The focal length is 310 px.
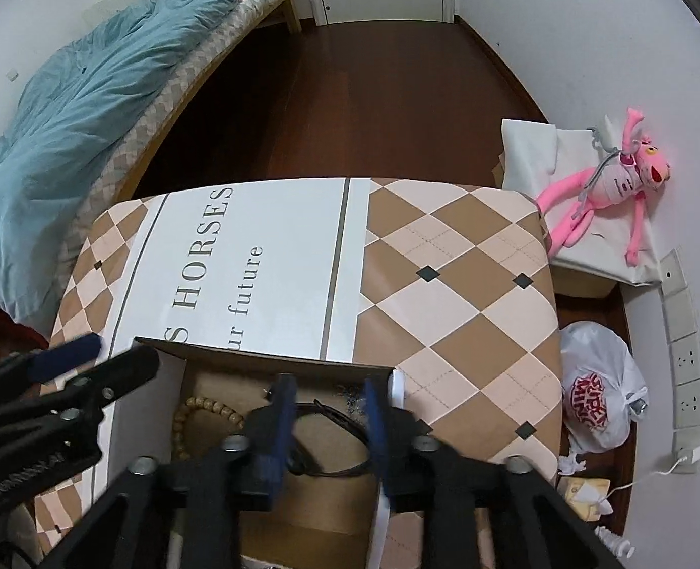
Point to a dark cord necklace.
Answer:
[332,446]

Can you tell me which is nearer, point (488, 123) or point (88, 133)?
point (88, 133)

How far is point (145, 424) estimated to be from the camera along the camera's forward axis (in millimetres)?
173

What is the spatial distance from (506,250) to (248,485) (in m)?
0.256

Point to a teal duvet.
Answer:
(80, 129)

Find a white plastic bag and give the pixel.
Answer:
(599, 391)

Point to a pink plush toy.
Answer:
(609,189)

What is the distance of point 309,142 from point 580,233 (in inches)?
33.56

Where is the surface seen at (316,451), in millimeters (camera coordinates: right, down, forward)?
(-22, 116, 193)

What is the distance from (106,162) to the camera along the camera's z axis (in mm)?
396

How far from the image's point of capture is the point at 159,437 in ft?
0.609

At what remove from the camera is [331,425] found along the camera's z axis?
0.200 m

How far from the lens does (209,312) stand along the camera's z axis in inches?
9.80

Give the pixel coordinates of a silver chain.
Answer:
(355, 396)

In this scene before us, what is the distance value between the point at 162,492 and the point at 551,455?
0.798 ft

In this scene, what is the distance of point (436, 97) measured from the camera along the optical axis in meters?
1.036

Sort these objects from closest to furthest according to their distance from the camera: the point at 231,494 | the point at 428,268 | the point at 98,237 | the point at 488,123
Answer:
the point at 231,494 → the point at 428,268 → the point at 98,237 → the point at 488,123

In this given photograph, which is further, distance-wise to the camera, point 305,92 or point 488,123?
point 305,92

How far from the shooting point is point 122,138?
42.4 centimetres

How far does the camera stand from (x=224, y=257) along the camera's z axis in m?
0.271

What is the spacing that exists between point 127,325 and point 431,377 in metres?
0.288

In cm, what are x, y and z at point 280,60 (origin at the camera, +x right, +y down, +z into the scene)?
(-34.4, -122.3, 133.0)
